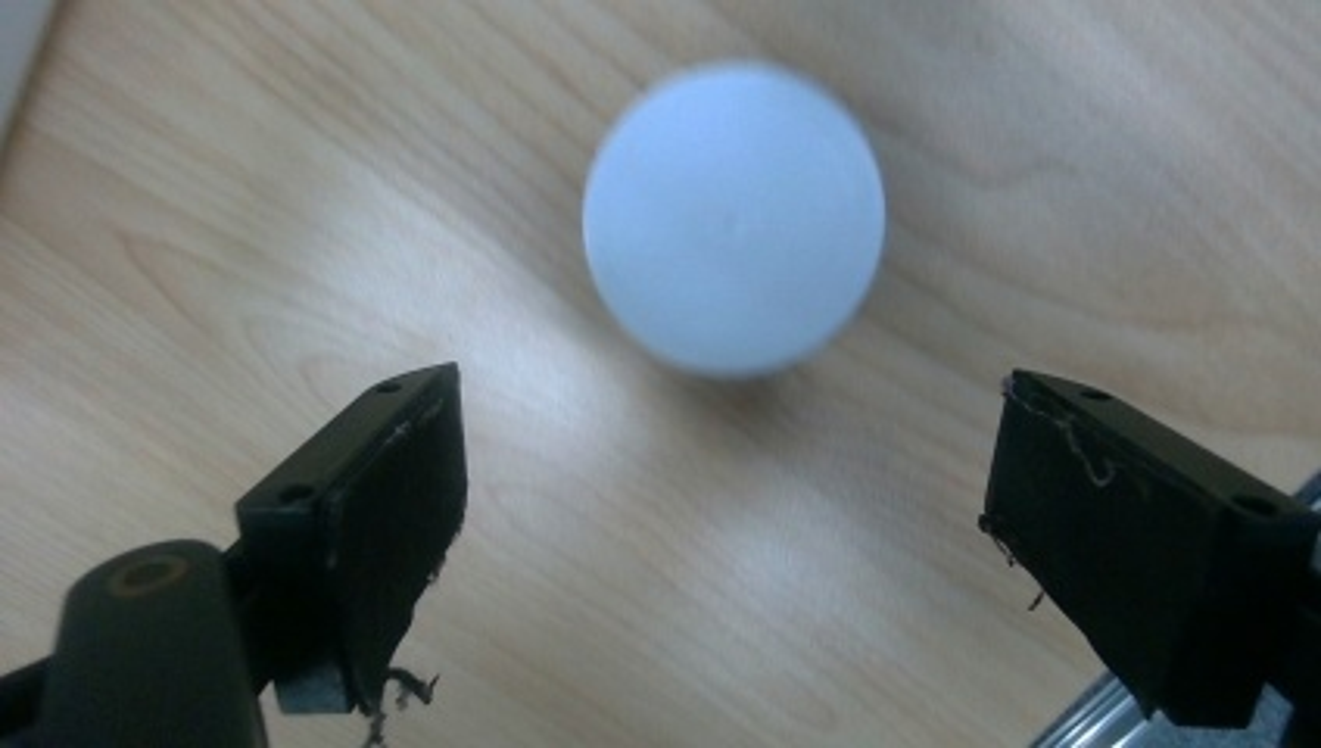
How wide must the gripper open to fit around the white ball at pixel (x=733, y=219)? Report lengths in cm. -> About 4.0 centimetres.
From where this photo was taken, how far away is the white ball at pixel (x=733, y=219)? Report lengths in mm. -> About 90 millimetres.
